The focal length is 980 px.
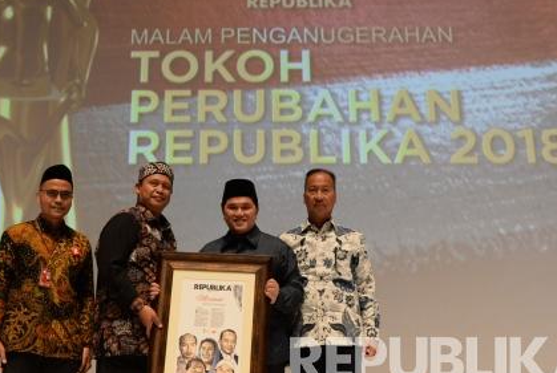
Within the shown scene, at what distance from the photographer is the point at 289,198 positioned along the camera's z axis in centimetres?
438

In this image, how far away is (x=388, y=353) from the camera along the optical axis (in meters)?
4.32

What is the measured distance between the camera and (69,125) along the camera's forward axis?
4.41 metres

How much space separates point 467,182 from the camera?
14.6 feet

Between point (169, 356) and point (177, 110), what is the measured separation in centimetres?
158

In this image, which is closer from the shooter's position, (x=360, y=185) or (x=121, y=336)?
(x=121, y=336)

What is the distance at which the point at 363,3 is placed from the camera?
457 cm

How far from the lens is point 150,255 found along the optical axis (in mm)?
3218

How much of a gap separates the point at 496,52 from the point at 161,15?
1.56 m

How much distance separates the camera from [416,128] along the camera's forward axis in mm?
4463

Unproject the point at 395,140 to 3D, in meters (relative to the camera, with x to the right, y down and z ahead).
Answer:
(0.53, -0.21, 4.45)

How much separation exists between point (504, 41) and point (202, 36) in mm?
1389

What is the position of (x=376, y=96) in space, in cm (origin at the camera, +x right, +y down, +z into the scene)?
(45, -41, 448)

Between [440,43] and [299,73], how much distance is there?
0.67m

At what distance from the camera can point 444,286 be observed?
4375 millimetres

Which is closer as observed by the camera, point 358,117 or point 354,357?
point 354,357

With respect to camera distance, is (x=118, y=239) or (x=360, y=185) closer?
(x=118, y=239)

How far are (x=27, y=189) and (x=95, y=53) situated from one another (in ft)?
2.31

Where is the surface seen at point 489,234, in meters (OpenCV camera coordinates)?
(0.94, 0.21, 4.43)

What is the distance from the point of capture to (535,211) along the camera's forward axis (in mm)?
4439

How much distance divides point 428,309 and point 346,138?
0.84 m
